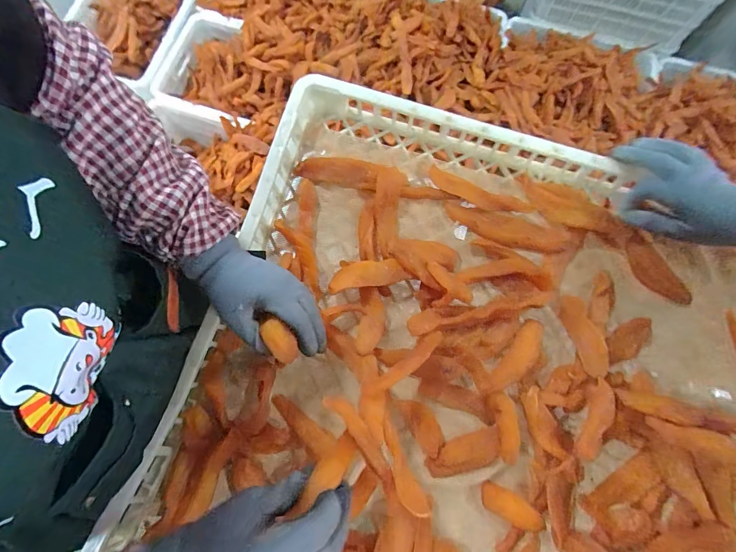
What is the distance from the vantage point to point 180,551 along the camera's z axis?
0.259 meters

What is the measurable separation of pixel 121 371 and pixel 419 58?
1.166 m

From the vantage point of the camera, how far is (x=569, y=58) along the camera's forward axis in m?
1.037

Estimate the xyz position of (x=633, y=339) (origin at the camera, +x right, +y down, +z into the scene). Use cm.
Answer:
(31.0, 7.4, 41.7)

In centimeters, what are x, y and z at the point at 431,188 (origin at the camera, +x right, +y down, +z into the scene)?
(8.0, -11.1, 45.2)

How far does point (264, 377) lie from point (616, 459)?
413 mm

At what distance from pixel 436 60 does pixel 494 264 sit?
100.0cm

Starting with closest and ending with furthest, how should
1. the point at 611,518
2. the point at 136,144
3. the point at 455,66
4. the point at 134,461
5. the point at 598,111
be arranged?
the point at 136,144 < the point at 134,461 < the point at 611,518 < the point at 598,111 < the point at 455,66

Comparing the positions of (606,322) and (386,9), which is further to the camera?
(386,9)

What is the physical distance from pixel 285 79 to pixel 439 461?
1195 millimetres

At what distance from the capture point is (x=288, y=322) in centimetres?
35.6

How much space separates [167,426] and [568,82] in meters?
1.224

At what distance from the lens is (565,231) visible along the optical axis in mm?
434

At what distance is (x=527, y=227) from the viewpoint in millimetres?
438

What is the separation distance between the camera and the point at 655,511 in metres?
0.377

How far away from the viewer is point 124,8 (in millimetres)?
1182

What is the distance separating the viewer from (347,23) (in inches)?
50.65

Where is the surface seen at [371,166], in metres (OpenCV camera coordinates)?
(0.004, -0.140, 0.456)

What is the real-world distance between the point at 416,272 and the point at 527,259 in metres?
0.135

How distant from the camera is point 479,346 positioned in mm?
414

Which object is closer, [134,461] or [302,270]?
[134,461]

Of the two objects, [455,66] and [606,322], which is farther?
[455,66]

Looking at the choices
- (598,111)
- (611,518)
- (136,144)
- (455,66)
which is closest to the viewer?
(136,144)
